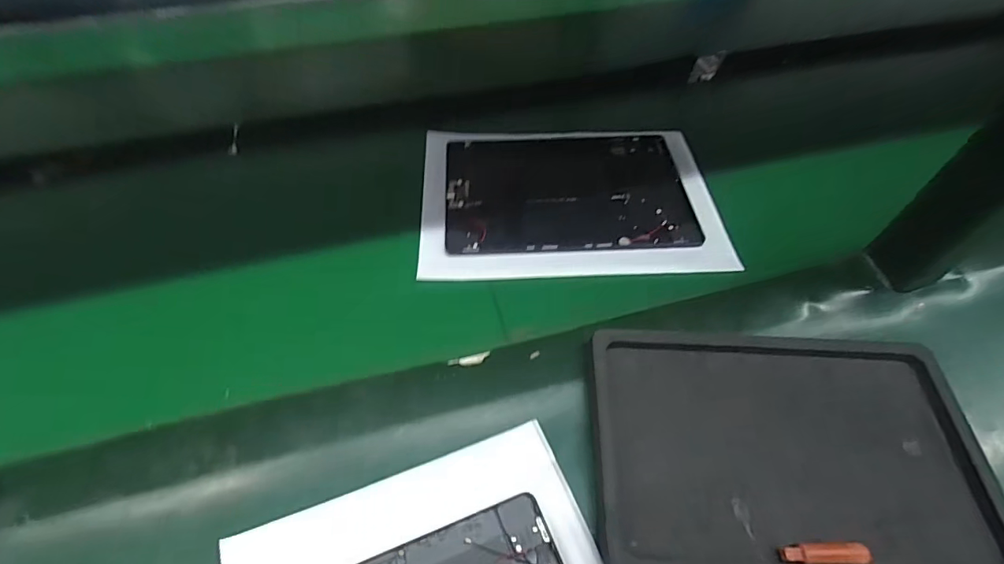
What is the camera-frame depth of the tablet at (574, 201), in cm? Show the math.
Edges: (444, 198), (685, 191)
Real span across the view ≈ 24.1 cm
Span in the image = √((685 - 444)² + (198 - 191)²) = 241 px
Focal length ≈ 480 px
Distance from the camera = focal length · real span / span in the image = 480 · 24.1 / 241 = 48.0 cm
